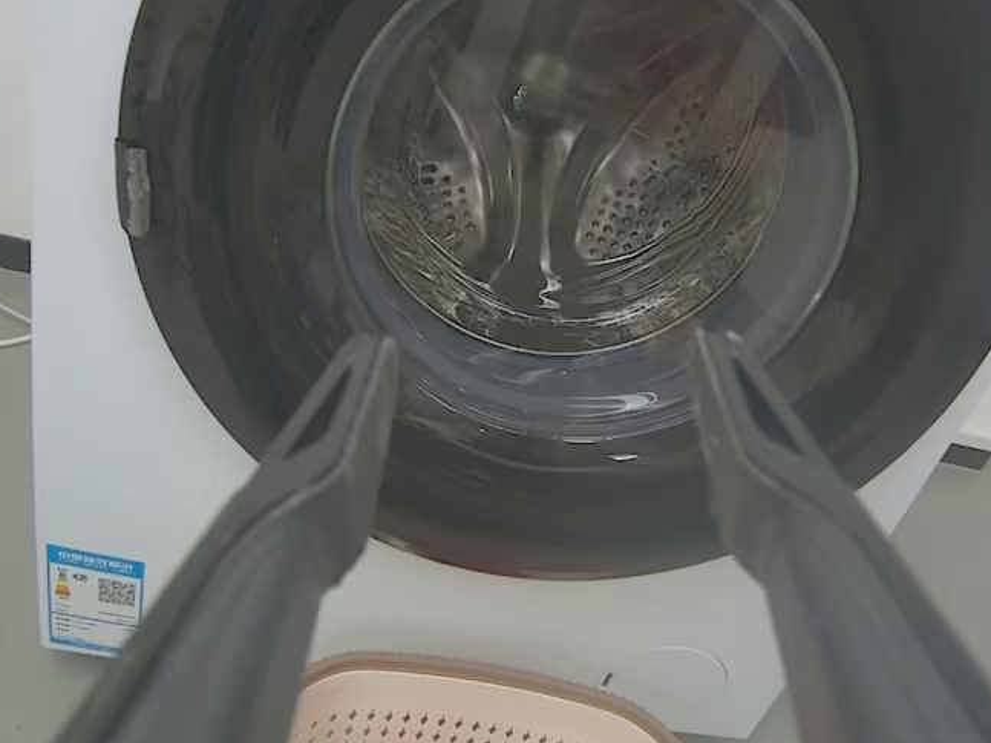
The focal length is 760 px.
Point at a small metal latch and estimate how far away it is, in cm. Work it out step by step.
Position in the image: (130, 158)
Edge pixels: (133, 147), (136, 236)
Apparent size = √((136 − 133)² + (236 − 147)²) = 89 px
Physical size ≈ 4.5 cm
Depth = focal length × physical size / apparent size = 760 × 4.5 / 89 = 38.4 cm
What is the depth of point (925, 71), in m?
0.377
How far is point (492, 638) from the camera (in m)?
0.590
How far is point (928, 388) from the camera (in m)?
0.452
